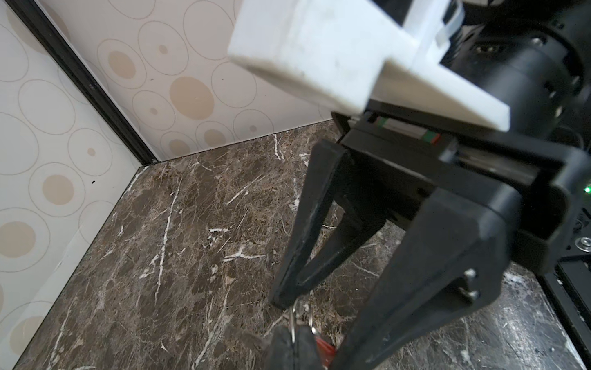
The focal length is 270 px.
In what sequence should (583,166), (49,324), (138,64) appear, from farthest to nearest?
(138,64), (49,324), (583,166)

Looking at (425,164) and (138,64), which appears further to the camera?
(138,64)

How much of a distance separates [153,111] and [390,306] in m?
0.734

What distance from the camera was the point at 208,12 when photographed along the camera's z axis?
0.524 meters

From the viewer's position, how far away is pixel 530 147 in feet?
0.285

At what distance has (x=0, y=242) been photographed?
451mm

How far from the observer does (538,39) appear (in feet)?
0.384

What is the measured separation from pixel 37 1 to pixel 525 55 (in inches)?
30.84

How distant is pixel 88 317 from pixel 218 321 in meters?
0.239

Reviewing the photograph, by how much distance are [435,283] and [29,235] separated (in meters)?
0.666

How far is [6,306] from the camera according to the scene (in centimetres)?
44.5

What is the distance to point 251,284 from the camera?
378 millimetres

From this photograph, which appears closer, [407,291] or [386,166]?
[407,291]

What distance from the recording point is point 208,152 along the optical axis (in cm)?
64.8

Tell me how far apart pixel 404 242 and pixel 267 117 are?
608 millimetres

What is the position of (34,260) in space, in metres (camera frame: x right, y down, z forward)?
(-0.476, 0.129, 0.491)

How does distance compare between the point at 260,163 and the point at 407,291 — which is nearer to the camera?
the point at 407,291

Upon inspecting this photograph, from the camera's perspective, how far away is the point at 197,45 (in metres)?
0.566

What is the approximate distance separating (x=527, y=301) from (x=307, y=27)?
34.4 cm

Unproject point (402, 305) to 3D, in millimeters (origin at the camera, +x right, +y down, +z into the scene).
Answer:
(36, 38, 92)

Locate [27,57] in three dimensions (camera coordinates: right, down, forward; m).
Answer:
(-0.524, -0.234, 0.527)

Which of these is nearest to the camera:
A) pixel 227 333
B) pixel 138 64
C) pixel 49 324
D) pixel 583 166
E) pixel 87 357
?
pixel 583 166

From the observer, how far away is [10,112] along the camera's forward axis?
490 mm
